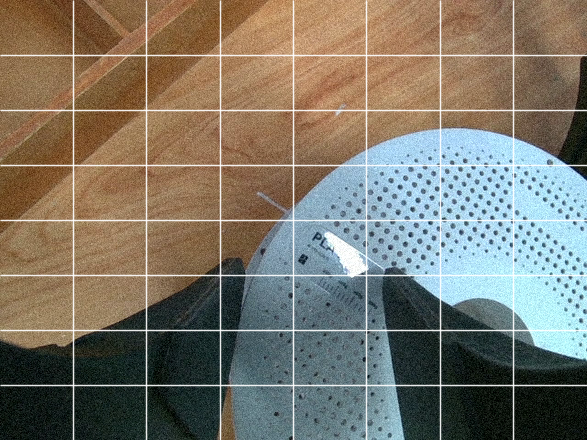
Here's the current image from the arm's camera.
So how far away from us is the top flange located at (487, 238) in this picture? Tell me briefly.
162 millimetres from the camera.
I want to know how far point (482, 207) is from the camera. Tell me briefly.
It's 163 millimetres away.
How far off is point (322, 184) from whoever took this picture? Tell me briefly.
About 153 millimetres from the camera.
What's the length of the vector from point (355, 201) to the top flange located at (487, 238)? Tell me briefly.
Around 60 millimetres, point to point.
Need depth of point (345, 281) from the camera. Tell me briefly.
148 millimetres.
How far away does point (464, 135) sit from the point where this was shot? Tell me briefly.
Roughly 167 millimetres from the viewpoint.
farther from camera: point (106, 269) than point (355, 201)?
yep
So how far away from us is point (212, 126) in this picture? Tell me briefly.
It's 215 millimetres away.
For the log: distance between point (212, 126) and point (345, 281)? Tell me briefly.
Straight line: 118 millimetres.
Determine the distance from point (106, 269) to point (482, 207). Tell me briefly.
That's roughly 177 millimetres.
